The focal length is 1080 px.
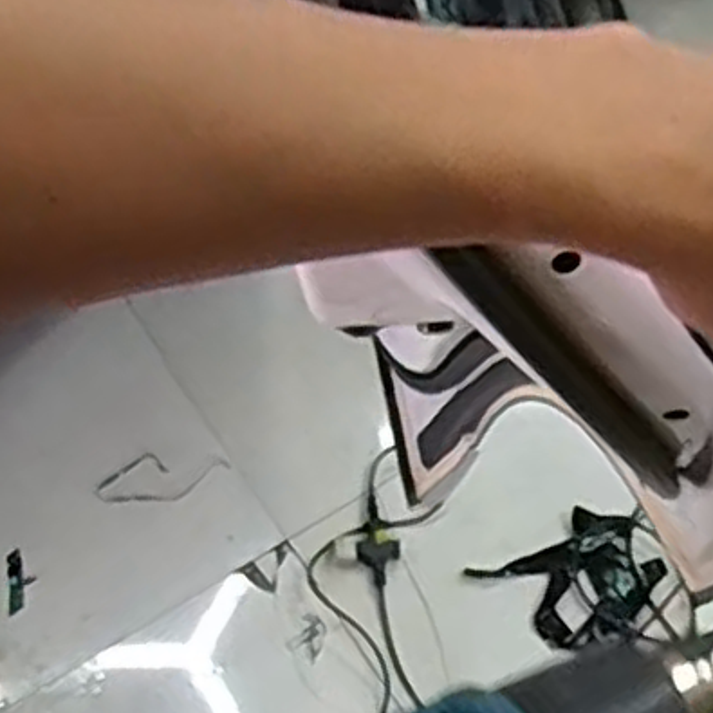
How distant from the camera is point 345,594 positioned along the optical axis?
144.1 cm

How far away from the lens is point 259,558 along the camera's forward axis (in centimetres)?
145.0

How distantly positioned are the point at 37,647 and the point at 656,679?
1179 mm

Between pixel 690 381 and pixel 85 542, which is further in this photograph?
pixel 85 542

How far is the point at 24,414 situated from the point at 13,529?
168 mm

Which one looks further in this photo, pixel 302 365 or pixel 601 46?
pixel 302 365

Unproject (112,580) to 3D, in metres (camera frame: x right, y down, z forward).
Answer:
(-0.331, 0.303, 1.434)

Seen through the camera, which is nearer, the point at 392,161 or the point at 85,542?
the point at 392,161

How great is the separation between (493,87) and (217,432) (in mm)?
1313

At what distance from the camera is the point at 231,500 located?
1.480 m

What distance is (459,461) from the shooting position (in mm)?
1113

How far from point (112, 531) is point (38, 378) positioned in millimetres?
250

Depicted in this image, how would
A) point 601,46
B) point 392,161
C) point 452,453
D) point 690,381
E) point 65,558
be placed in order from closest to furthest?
point 392,161, point 601,46, point 690,381, point 452,453, point 65,558

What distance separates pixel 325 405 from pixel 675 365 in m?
1.088

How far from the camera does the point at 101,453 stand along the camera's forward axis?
151.6 centimetres

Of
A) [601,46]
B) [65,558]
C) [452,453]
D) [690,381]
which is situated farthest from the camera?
[65,558]

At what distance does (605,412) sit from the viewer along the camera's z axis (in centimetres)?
48.5

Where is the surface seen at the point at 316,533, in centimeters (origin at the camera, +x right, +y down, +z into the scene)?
(-5.4, 24.1, 145.6)

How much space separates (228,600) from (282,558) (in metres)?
0.092

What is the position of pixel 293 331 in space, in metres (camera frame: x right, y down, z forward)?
(-0.087, -0.033, 1.490)

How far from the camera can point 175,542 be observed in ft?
4.792

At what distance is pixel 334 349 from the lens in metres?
1.486

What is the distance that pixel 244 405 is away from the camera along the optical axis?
151.1 centimetres
